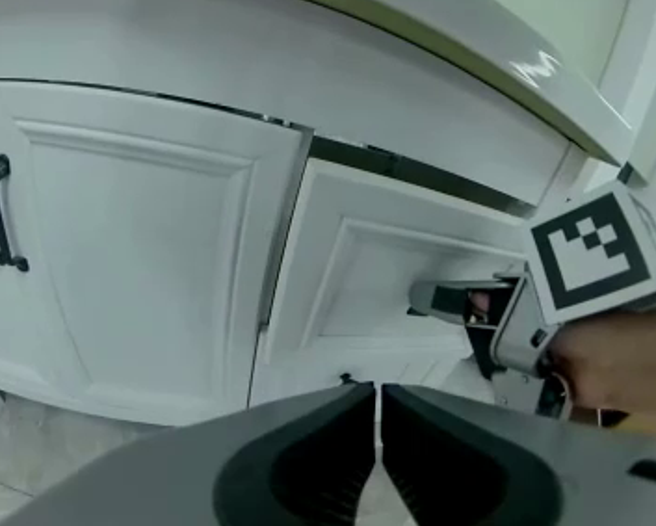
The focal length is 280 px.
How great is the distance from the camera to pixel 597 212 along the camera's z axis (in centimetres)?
10.5

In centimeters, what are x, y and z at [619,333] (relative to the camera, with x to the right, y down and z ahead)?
(15.3, 4.1, 10.1)

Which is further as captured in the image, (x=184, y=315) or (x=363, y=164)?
(x=184, y=315)

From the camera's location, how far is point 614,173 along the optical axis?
2.780 feet

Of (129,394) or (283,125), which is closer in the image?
(283,125)

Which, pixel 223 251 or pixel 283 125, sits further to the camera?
pixel 223 251

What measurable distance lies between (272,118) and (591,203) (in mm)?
226

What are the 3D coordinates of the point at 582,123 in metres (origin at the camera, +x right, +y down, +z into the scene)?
(0.247, -0.138, 0.189)

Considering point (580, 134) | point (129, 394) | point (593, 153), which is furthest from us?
point (129, 394)

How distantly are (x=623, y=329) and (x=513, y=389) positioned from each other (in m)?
0.07

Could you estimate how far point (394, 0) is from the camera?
133mm

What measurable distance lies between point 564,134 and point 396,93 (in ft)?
0.70

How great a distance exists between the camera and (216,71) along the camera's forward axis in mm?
177

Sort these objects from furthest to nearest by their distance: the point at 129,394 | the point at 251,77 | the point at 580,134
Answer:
the point at 129,394
the point at 580,134
the point at 251,77

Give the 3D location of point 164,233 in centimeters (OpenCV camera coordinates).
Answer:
(-15.0, -2.6, 24.4)

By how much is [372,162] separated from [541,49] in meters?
0.18

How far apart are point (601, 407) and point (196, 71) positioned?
35.2 centimetres

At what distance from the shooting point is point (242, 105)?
194 mm

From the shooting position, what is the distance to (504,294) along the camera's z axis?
167mm

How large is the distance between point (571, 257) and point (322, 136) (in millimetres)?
197

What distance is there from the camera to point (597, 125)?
0.624 ft

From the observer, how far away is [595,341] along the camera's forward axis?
11.0cm

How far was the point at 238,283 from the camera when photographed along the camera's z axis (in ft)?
0.94
